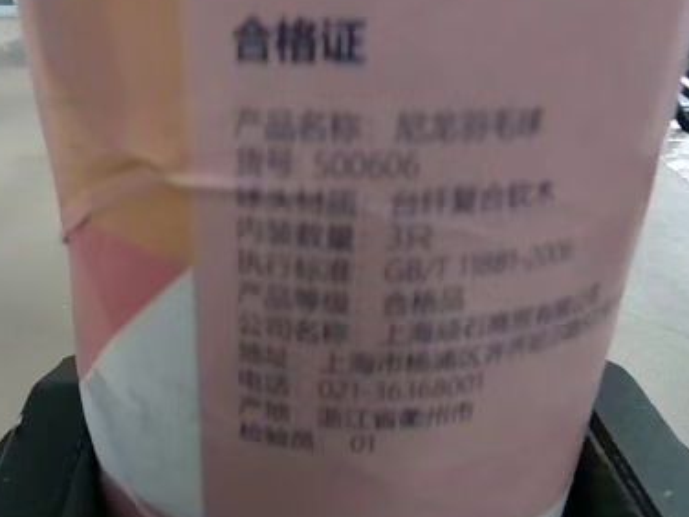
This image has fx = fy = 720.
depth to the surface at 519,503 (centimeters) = 6
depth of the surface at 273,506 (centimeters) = 6
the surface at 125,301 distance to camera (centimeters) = 6
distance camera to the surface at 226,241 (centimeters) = 5
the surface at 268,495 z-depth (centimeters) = 6
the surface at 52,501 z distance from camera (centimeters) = 6
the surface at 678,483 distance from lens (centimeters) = 6
